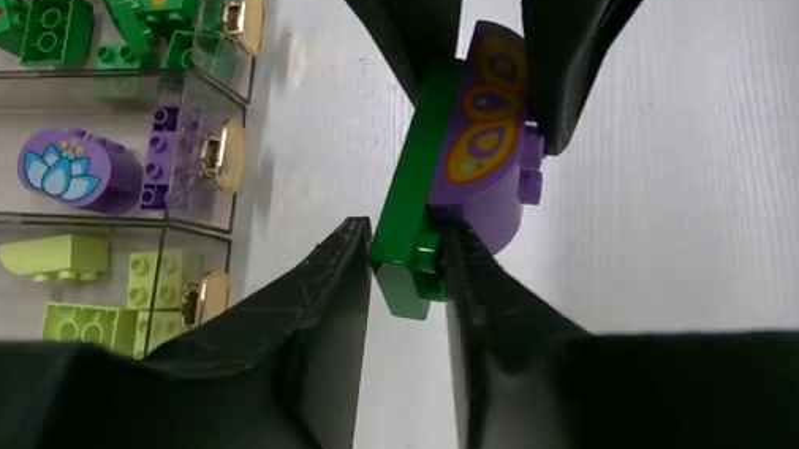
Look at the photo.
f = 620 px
- If the green brick at (x=2, y=10) were moved slightly leftward in the frame, would it get farther from the green lego at (x=407, y=247) in the image?
(A) no
(B) yes
- (B)
- Does a band rising from the image's bottom edge touch the purple lego at (x=83, y=169) before it touches the green lego at (x=407, y=247)?
(A) no
(B) yes
- (A)
- Turning the photo upside down by flipping it top to bottom, on which side would the green brick at (x=2, y=10) appear, left or right?
(A) left
(B) right
- (A)
- If the gripper drifted off the purple lego at (x=83, y=169) and ended up over the green lego at (x=407, y=247), which way did it drift, left or right?
(A) left
(B) right
- (B)
